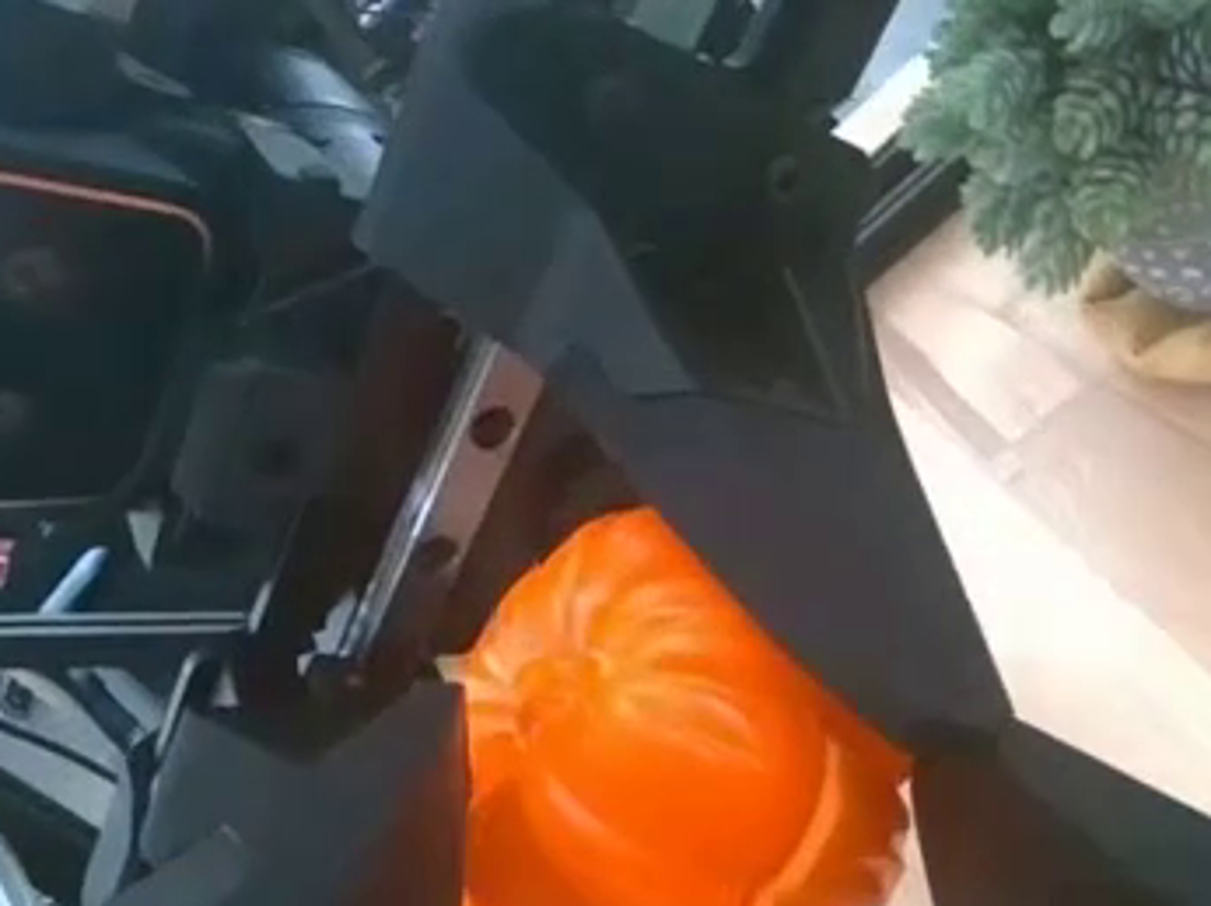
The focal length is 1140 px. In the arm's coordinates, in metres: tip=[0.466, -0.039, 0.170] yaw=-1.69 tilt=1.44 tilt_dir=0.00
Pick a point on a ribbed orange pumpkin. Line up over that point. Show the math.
Ribbed orange pumpkin: at (687, 820)
Going straight down, the gripper lands at: (712, 740)
Offset right in the image ≈ -0.003 m
Offset up in the image ≈ -0.009 m
Image right, in the arm's axes = (cos(yaw), sin(yaw)) = (cos(-1.69), sin(-1.69)) = (-0.119, -0.993)
Image up, in the arm's axes = (-sin(yaw), cos(yaw)) = (0.993, -0.119)
Move = offset right × image right + offset up × image up = -0.003 × (-0.119, -0.993) + (-0.009) × (0.993, -0.119) = (-0.009, 0.004) m
New position = tip + move = (0.466, -0.039) + (-0.009, 0.004) = (0.457, -0.035) m
Length of the move = √((-0.009)² + 0.004²) = 0.010 m
Lined up before moving (within 0.02 m)? 0.010 < 0.02, so yes
